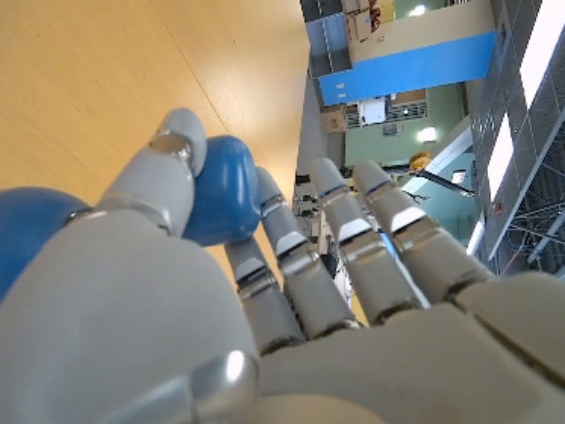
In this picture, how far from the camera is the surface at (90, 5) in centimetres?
Somewhere near 41.8 cm.
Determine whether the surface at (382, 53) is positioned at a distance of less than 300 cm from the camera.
No.
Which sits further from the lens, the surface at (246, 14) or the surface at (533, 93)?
My answer is the surface at (533, 93).
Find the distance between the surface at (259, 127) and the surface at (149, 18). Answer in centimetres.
Just about 48.0 cm.
